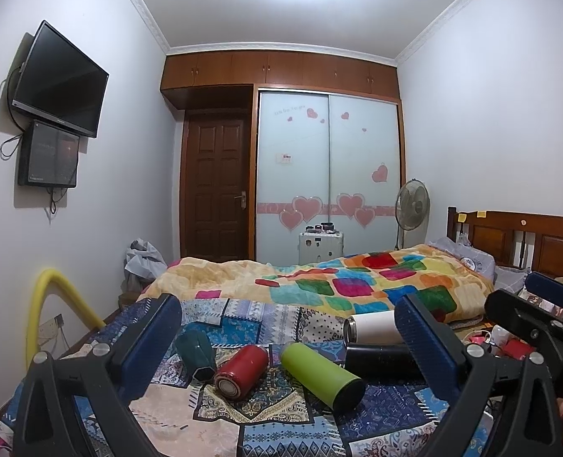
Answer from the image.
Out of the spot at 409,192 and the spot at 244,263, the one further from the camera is the spot at 409,192.
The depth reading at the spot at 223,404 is 0.32 metres.
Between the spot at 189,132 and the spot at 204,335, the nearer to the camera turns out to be the spot at 204,335.
